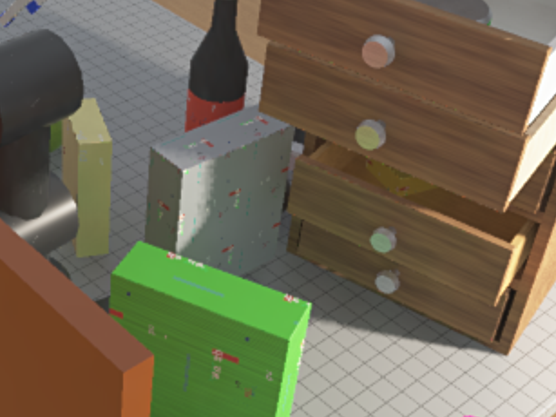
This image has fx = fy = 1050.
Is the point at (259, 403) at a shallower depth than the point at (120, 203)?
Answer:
Yep
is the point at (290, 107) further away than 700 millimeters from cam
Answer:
Yep
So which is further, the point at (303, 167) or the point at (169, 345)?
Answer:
The point at (303, 167)
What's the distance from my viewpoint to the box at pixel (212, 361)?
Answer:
969 millimeters
